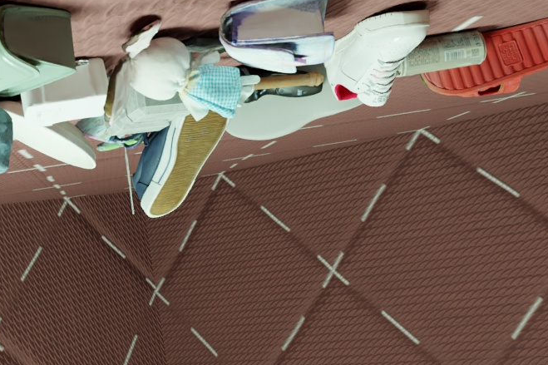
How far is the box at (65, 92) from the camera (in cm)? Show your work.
Edges: (21, 101), (108, 84)
True size across the line of sight: about 11.2 cm
Size in pixels = sqrt((108 - 21)^2 + (101 - 84)^2) = 89 px
Focal length: about 760 px
Distance = focal length * true size / size in pixels = 760 * 11.2 / 89 = 95.6 cm
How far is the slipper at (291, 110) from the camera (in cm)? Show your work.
Edges: (226, 129), (333, 86)
True size across the line of sight: about 18.5 cm
Size in pixels = sqrt((333 - 226)^2 + (129 - 86)^2) = 115 px
Distance = focal length * true size / size in pixels = 760 * 18.5 / 115 = 122.3 cm
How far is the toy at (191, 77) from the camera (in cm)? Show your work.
Edges: (114, 78), (260, 78)
True size across the line of sight: about 17.2 cm
Size in pixels = 260 - 114 = 146 px
Distance = focal length * true size / size in pixels = 760 * 17.2 / 146 = 89.5 cm
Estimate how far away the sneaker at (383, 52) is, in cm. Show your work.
Edges: (336, 99), (428, 11)
True size across the line of sight: about 17.3 cm
Size in pixels = sqrt((428 - 336)^2 + (99 - 11)^2) = 127 px
Distance = focal length * true size / size in pixels = 760 * 17.3 / 127 = 103.5 cm
